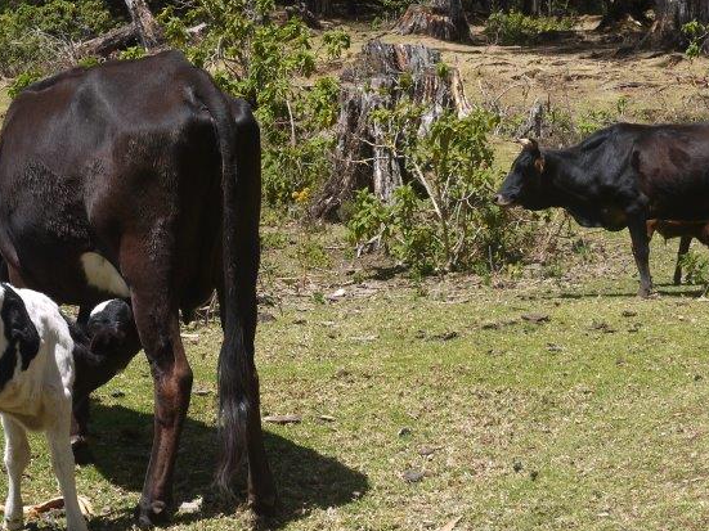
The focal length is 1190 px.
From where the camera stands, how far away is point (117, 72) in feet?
21.4

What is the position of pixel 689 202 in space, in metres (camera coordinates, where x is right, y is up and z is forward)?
(3.43, 0.65, 12.37)

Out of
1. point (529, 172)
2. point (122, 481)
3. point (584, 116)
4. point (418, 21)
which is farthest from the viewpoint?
point (418, 21)

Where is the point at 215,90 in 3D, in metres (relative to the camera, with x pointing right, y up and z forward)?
(-0.74, 0.94, 6.33)

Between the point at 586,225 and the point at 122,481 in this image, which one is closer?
the point at 122,481

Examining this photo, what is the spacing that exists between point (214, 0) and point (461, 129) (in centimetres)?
399

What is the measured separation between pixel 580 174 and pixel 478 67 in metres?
14.5

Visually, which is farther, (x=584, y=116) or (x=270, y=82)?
(x=584, y=116)

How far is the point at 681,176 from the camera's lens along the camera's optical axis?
40.5ft

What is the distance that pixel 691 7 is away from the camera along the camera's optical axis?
93.5 feet

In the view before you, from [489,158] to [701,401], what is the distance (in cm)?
626

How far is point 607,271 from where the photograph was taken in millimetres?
13461

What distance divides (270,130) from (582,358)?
6.28m

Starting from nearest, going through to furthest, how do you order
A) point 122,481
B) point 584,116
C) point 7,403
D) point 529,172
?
point 7,403 → point 122,481 → point 529,172 → point 584,116

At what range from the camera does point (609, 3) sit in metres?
36.1

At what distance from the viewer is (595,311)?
1066 cm

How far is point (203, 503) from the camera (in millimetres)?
6538

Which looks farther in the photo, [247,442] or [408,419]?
[408,419]

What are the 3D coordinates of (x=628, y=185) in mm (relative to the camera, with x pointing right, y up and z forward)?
(2874, 840, 12611)

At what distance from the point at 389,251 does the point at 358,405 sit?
532 centimetres

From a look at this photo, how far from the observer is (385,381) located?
8.62 metres

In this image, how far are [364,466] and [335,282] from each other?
19.2 ft

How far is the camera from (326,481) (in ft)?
22.6
